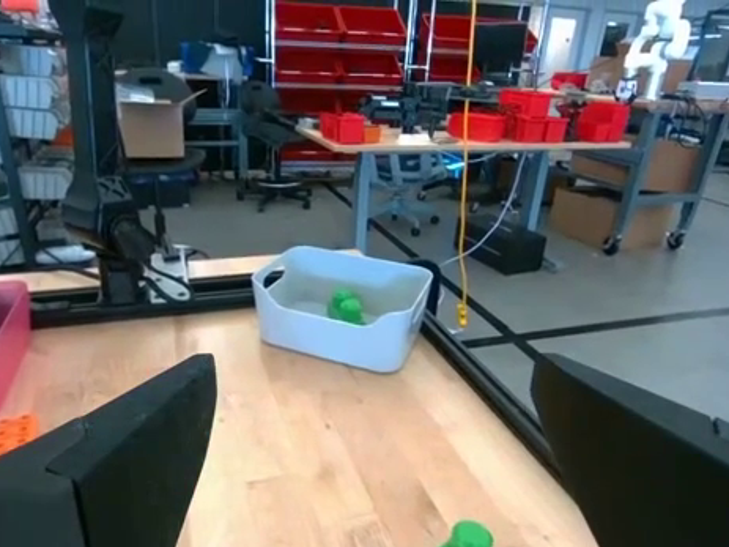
The alignment correction needed for the orange block at (x=16, y=431) in the tool frame is 27 centimetres to the left and 21 centimetres down.
The gripper's remaining advance to be level with the orange block at (x=16, y=431) is 26 centimetres.
